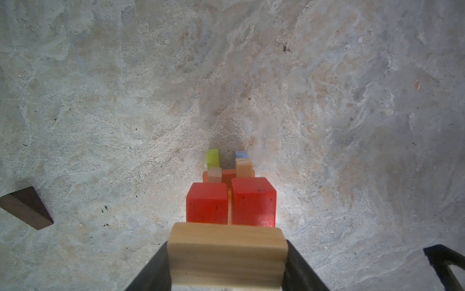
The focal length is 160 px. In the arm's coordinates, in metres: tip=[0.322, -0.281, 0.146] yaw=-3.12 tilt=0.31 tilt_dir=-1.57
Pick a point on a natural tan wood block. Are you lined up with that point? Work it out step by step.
Natural tan wood block: pixel (228, 260)
Going straight down, the gripper lands at: (223, 249)
Error right in the picture: about 0.002 m
Error up in the picture: about 0.004 m
Picture right, in the arm's axes = (cos(yaw), sin(yaw)) = (cos(-3.12), sin(-3.12)) = (-1.000, -0.022)
Picture up, in the arm's axes = (-sin(yaw), cos(yaw)) = (0.022, -1.000)
Move = error right * picture right + error up * picture up = 0.002 * (-1.000, -0.022) + 0.004 * (0.022, -1.000) = (-0.002, -0.004) m
Goal = tip + move = (0.322, -0.281) + (-0.002, -0.004) = (0.320, -0.285) m
Distance to move = sqrt((-0.002)^2 + (-0.004)^2) = 0.004 m
Lined up (within 0.02 m)? 0.004 < 0.02, so yes
